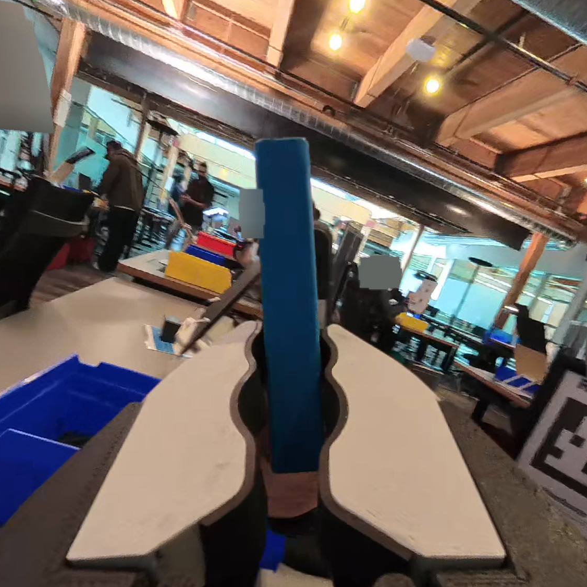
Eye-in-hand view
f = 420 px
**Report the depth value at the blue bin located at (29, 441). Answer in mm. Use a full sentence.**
The blue bin located at (29, 441) appears at a camera distance of 330 mm.

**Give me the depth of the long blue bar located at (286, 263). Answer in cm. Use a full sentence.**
In camera coordinates, the long blue bar located at (286, 263) has a depth of 11.4 cm.

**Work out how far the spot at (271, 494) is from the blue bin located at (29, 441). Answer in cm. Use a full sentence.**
The blue bin located at (29, 441) lies at a distance from the spot at (271, 494) of about 25.2 cm.

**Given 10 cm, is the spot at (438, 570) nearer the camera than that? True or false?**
true

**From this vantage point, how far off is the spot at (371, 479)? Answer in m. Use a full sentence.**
The spot at (371, 479) lies at roughly 0.071 m from the camera.

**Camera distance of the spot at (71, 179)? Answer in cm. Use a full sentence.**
From the lens, the spot at (71, 179) is about 520.9 cm away.

